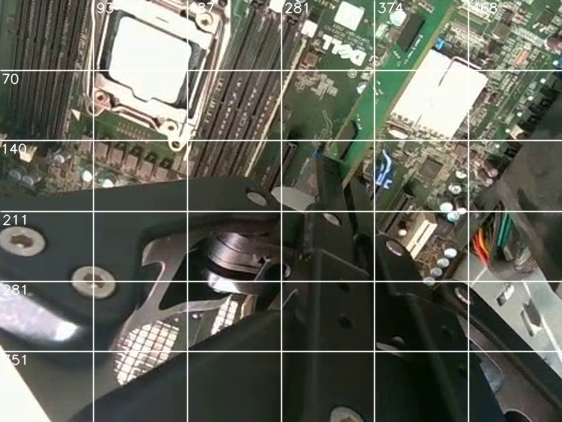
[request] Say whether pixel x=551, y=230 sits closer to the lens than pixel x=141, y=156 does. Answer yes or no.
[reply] Yes
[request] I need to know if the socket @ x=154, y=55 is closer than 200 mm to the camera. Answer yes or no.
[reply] No
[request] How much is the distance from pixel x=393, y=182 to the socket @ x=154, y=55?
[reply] About 165 mm
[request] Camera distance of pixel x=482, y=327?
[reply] About 112 mm
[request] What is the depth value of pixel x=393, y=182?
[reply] About 316 mm
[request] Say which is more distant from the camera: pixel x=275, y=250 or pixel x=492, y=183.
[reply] Pixel x=492, y=183
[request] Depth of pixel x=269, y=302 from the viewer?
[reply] About 115 mm
